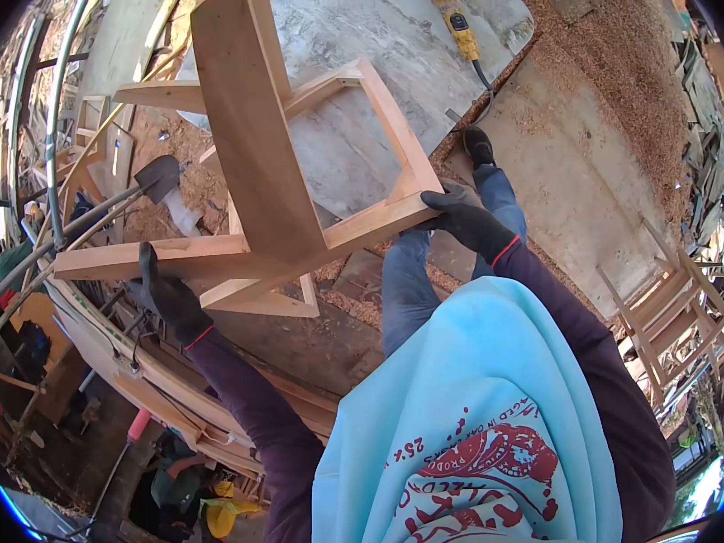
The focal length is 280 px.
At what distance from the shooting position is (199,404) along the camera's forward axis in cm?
84.4

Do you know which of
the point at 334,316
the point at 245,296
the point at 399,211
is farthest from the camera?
the point at 334,316

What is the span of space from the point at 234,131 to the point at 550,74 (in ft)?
4.018

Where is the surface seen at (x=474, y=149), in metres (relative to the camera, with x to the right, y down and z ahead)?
(0.438, -0.476, 0.949)

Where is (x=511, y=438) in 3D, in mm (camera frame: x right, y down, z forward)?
(91, 103, 129)

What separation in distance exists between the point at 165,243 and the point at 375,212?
334mm

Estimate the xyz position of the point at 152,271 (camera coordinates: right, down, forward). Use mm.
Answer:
(-277, 1, 291)

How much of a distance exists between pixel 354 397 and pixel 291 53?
2.717ft

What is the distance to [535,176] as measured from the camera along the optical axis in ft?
3.261

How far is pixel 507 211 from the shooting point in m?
0.694

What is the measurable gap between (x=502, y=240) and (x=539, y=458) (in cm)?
33.3

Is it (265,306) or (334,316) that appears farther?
(334,316)

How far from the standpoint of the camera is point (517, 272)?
1.141ft

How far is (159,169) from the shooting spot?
1274 mm

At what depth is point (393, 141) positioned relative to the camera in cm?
46.8

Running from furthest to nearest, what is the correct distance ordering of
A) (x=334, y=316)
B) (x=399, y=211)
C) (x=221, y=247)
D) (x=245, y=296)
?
(x=334, y=316), (x=245, y=296), (x=399, y=211), (x=221, y=247)

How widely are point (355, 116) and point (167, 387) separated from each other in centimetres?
114.8

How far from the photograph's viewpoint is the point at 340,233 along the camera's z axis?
46.0cm

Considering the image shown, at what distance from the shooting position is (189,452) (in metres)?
1.308

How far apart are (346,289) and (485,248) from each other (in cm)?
109.0

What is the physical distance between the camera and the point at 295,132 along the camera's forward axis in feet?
2.335

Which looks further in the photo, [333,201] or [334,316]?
[334,316]
